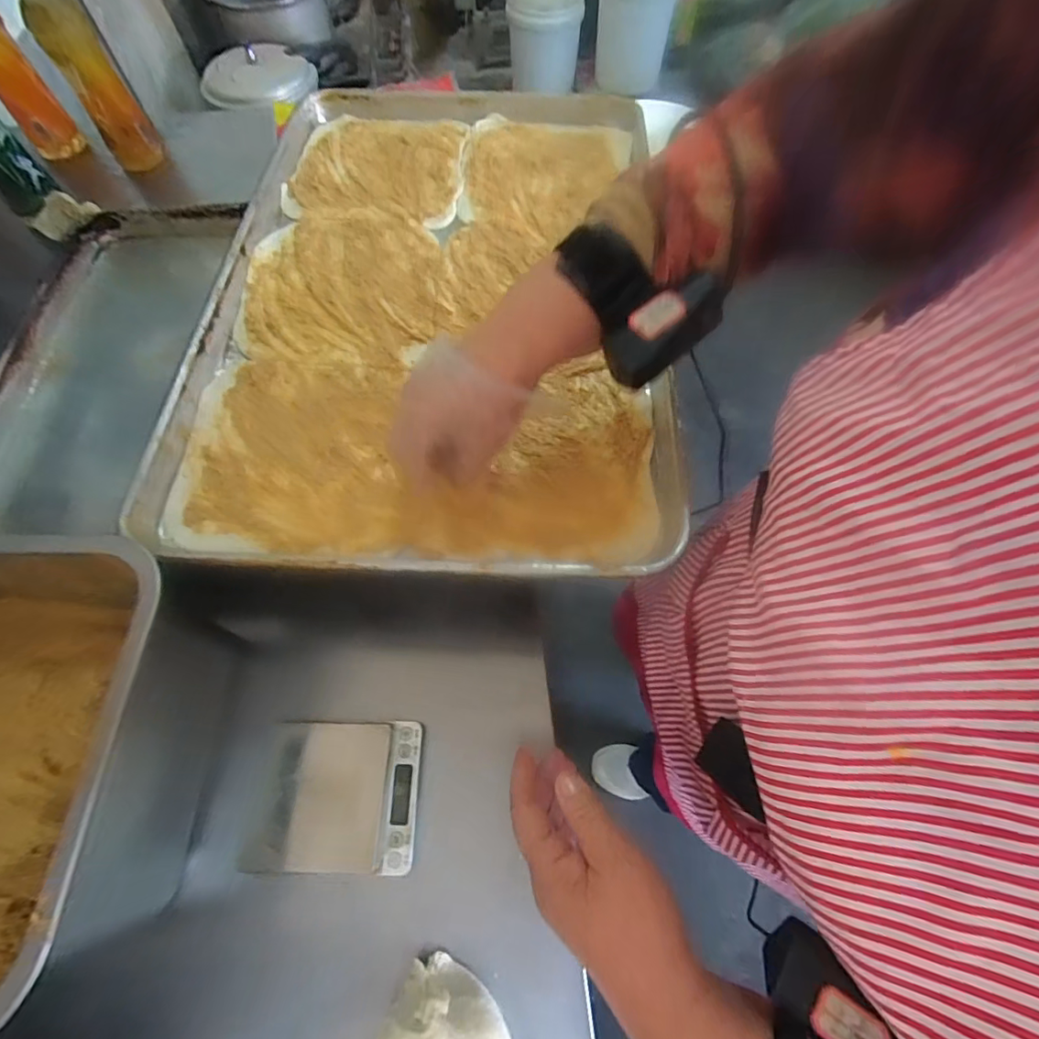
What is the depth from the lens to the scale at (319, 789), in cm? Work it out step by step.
Edge pixels: (252, 804), (417, 804)
Real span parallel to the image plane ≈ 12.7 cm
Apparent span = 417 - 252 = 165 px
Focal length ≈ 510 px
Distance from the camera = focal length · real span / apparent span = 510 · 12.7 / 165 = 39.3 cm
